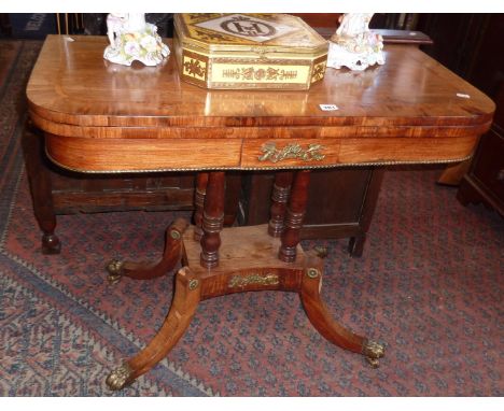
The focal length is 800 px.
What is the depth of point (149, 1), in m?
1.558
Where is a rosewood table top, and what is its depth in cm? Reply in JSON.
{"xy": [243, 139], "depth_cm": 152.9}
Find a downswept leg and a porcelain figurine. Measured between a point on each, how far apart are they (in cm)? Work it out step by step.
Downswept leg: at (165, 332), depth: about 193.4 cm
Porcelain figurine: at (134, 40), depth: about 163.3 cm
Difference in the image plane: about 64.3 cm
Depth difference = 193.4 - 163.3 = 30.1 cm
Distance = sqrt(difference in the image plane^2 + depth difference^2) = sqrt(64.3^2 + 30.1^2) = 71.0 cm
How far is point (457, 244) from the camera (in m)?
2.631
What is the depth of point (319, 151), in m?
1.578
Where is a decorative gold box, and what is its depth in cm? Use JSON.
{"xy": [248, 51], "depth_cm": 153.7}
